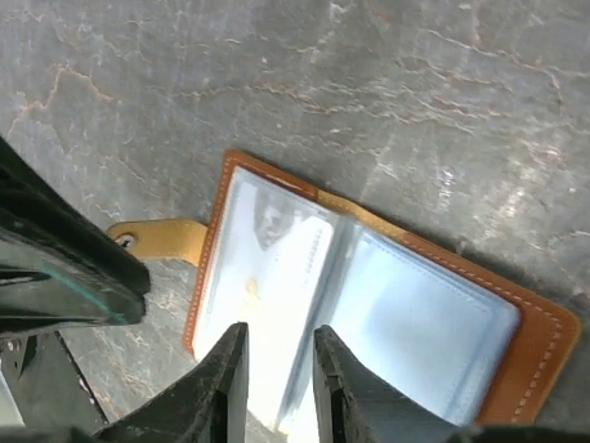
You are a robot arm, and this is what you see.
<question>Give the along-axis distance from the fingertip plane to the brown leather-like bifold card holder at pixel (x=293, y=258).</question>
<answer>4.6 cm.</answer>
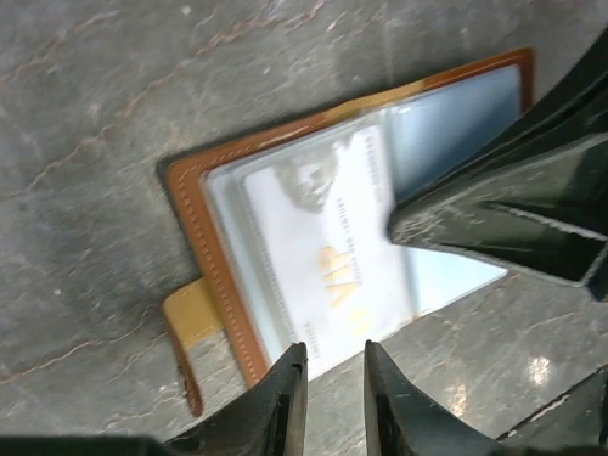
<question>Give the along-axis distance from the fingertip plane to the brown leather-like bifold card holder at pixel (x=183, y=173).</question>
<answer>4.4 cm.</answer>
